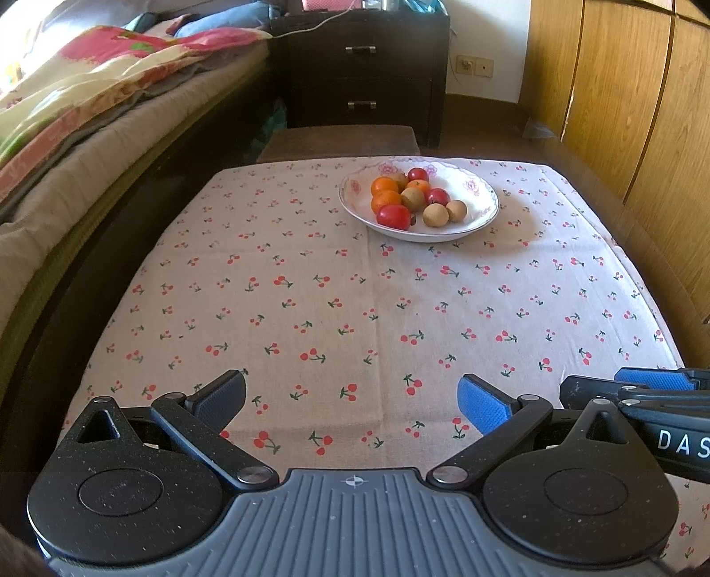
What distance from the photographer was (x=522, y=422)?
0.259 ft

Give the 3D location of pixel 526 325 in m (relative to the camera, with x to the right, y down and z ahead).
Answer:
(0.152, 0.022, 0.265)

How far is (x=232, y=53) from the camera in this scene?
588 millimetres

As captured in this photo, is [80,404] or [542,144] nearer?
[80,404]

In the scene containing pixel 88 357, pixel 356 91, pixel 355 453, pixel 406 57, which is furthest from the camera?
pixel 356 91

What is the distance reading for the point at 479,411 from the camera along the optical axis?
0.386ft

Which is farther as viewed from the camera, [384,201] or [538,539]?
[384,201]

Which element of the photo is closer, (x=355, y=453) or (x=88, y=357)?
(x=355, y=453)

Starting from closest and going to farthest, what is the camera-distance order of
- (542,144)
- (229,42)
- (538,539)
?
(538,539) → (229,42) → (542,144)

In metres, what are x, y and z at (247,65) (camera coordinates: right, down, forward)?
(-0.272, -0.600, 0.659)

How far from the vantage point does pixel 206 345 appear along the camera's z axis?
25.8 centimetres

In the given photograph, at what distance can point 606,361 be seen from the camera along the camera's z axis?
0.232 metres

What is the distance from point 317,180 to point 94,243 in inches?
12.20

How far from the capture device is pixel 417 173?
396mm

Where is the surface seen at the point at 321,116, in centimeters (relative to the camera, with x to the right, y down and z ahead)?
(-11.0, -61.7, 99.4)

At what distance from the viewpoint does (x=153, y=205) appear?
369 mm

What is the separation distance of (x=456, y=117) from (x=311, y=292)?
1.359m

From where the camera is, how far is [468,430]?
20.8cm

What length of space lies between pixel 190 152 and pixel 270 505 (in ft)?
1.814

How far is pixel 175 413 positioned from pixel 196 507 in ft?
0.133

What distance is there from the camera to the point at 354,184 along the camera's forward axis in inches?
15.40

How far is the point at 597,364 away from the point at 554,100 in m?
1.188

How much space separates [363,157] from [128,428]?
509mm
